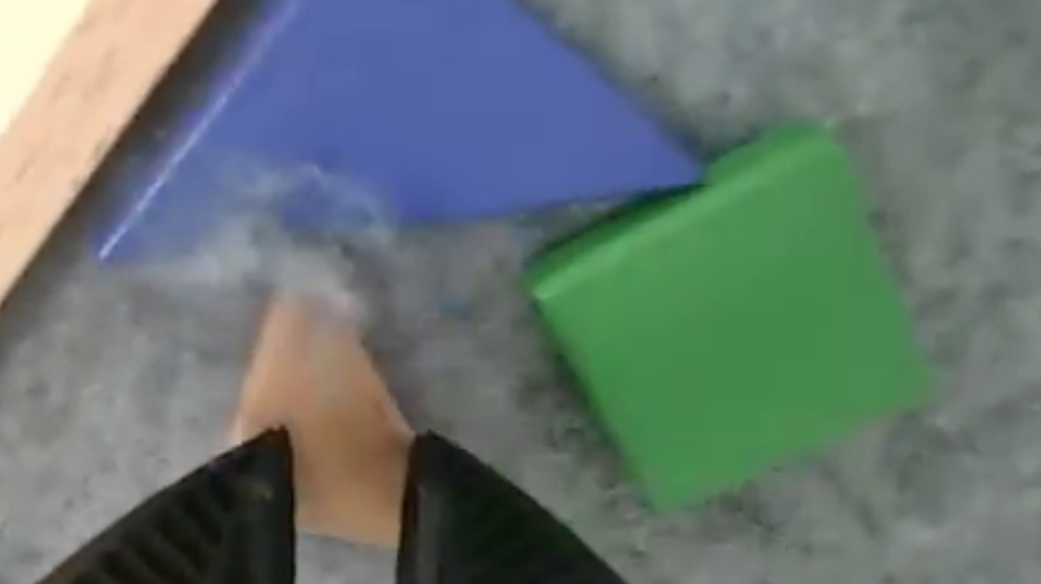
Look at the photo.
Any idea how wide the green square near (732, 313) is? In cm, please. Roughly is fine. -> 3
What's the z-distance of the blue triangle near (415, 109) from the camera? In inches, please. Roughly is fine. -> 4
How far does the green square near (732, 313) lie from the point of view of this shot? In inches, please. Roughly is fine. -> 4
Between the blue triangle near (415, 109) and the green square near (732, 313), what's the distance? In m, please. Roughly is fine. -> 0.04
